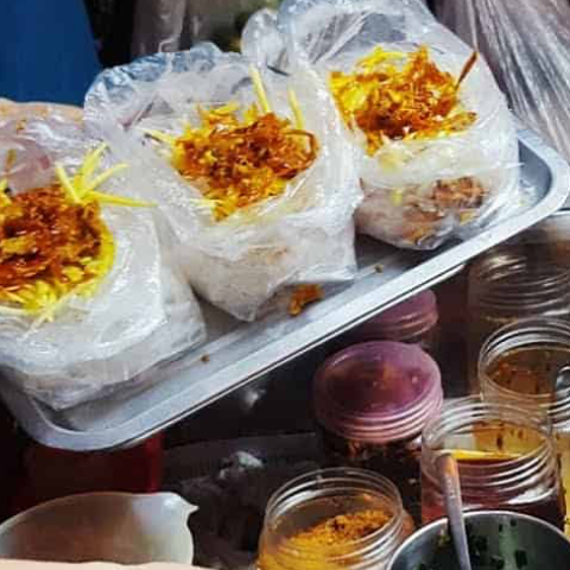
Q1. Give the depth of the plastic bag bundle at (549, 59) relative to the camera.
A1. The depth is 1.801 m.

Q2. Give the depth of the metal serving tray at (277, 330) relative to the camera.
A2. The depth is 1.221 m.

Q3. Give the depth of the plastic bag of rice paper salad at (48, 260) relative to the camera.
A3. The depth is 1.162 m.

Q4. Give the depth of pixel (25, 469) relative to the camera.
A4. The depth is 1.285 m.

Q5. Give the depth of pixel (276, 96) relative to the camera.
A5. The depth is 1.296 m.

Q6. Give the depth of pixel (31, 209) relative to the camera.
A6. The depth is 1.198 m.

